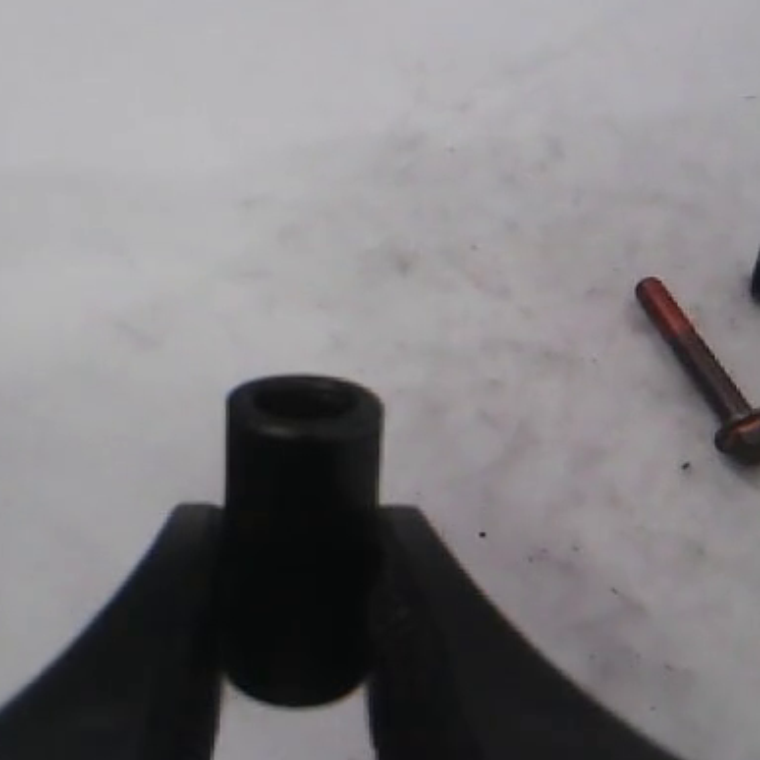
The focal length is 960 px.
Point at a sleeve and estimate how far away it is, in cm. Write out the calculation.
Pixel: (301, 452)
Opposite edges: (295, 708), (306, 376)
Size in the image = sqrt((306 - 295)**2 + (708 - 376)**2) = 332 px
True size ~ 3.8 cm
Distance = focal length * true size / size in the image = 960 * 3.8 / 332 = 11.0 cm
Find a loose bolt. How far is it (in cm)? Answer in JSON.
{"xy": [711, 376], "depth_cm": 31.1}
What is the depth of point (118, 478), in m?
0.332
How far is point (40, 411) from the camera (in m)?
0.354
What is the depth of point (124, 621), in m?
0.087
